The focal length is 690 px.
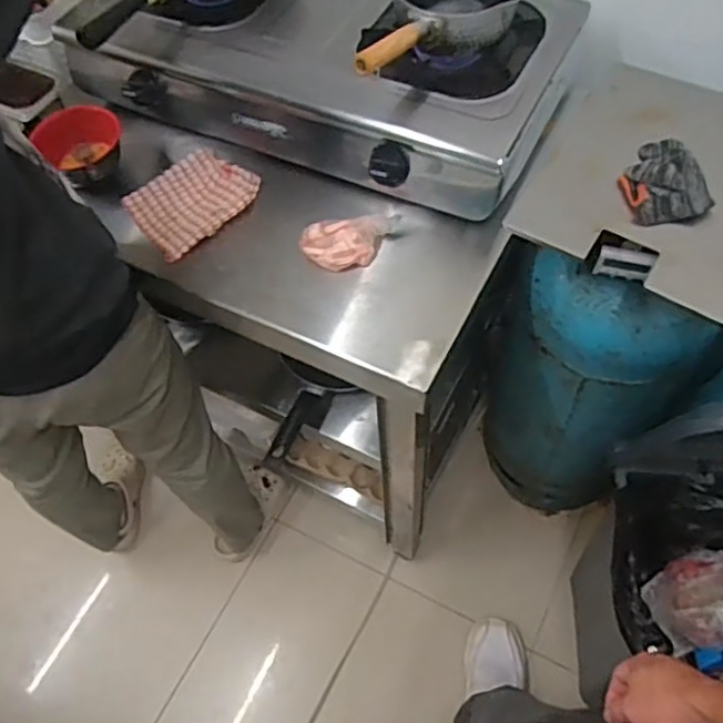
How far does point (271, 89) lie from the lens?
3.021 ft

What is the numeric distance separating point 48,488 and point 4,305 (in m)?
0.53

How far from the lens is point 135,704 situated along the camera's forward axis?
4.447 ft

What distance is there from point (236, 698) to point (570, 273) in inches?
40.42

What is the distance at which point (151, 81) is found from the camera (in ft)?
3.26

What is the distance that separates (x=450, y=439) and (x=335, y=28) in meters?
0.84

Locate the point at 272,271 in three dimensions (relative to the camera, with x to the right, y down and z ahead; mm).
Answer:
(-118, -119, 912)

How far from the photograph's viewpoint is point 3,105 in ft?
3.25

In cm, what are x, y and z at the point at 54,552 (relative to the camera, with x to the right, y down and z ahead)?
(-65.1, 40.6, 147.1)

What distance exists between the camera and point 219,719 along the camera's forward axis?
134.1 centimetres

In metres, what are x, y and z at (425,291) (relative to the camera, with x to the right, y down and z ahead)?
(0.087, -0.096, 0.942)

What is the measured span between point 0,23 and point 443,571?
118.9cm

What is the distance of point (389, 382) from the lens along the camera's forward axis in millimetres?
837

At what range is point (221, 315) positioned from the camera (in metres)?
0.91

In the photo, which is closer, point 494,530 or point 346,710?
point 346,710

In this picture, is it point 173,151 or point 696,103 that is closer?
point 696,103

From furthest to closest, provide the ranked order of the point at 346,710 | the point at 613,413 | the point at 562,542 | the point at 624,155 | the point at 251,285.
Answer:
the point at 562,542 → the point at 346,710 → the point at 613,413 → the point at 251,285 → the point at 624,155

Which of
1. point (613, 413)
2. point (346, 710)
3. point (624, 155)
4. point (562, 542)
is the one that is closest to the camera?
point (624, 155)

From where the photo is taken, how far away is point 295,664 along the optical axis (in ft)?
4.51

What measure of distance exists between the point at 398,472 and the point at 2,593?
3.135 ft

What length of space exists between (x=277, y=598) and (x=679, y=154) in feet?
3.66

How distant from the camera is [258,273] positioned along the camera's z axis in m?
0.91
